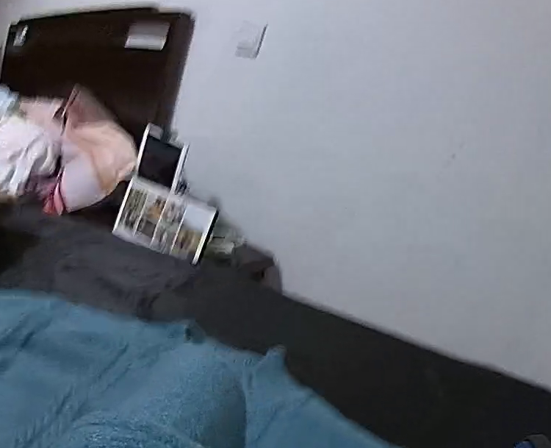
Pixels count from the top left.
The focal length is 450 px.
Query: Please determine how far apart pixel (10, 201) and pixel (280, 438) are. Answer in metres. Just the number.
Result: 0.461
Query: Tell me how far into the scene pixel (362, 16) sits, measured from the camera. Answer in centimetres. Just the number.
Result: 99.5
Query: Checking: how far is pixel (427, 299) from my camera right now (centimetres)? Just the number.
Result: 96.1
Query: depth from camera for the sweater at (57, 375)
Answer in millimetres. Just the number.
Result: 323
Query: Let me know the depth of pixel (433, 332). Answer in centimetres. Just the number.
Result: 95.8
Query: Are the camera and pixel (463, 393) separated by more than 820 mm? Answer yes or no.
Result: No.
